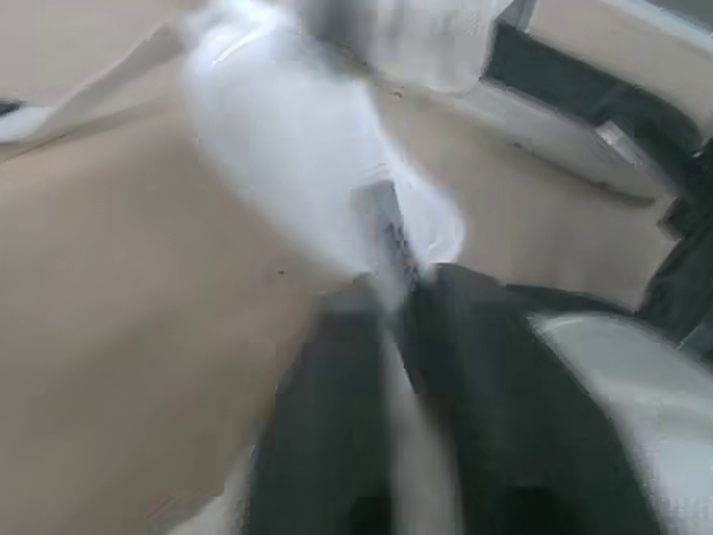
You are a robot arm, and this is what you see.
Question: Find the distance between the spot at pixel (x=489, y=325) and the camera. Report lengths in millimeters.
Answer: 79

Question: What depth does the camera see the spot at pixel (x=559, y=217) at, in millimeters?
Answer: 265

Question: Is the spot at pixel (x=551, y=239) more distant from the camera than 340 mm? Reply YES or NO.
Answer: NO

Question: What is the distance between the camera and the spot at pixel (x=576, y=239), in millimeters?
Answer: 257

Question: which one is more distant the spot at pixel (x=58, y=162) or the spot at pixel (x=518, y=351)
Answer: spot at pixel (x=58, y=162)

Question: Distance, the spot at pixel (x=489, y=325) to the spot at pixel (x=559, y=217), in millimeters?
Answer: 201

Question: How far does the spot at pixel (x=527, y=130) lie from the point of view of this shot, in millimeters?
Answer: 280

